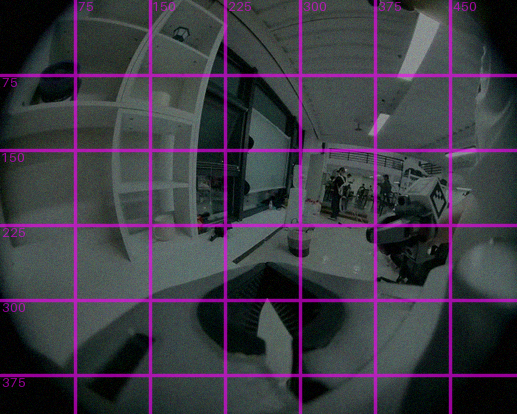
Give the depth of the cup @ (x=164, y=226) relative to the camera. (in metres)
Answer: 0.42
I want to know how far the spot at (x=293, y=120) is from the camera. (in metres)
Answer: 2.61
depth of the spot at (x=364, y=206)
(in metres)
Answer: 4.80
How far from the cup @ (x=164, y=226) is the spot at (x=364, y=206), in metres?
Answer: 6.91
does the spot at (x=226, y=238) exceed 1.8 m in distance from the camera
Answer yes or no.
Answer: No
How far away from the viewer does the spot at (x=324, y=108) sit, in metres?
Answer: 2.34
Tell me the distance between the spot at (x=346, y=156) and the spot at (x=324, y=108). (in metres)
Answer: 3.90
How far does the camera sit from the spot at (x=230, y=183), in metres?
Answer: 1.61
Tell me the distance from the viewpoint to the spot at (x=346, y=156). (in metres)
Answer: 5.17
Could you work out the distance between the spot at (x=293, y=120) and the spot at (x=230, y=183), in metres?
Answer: 2.37
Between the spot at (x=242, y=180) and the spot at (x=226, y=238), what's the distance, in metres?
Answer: 0.76
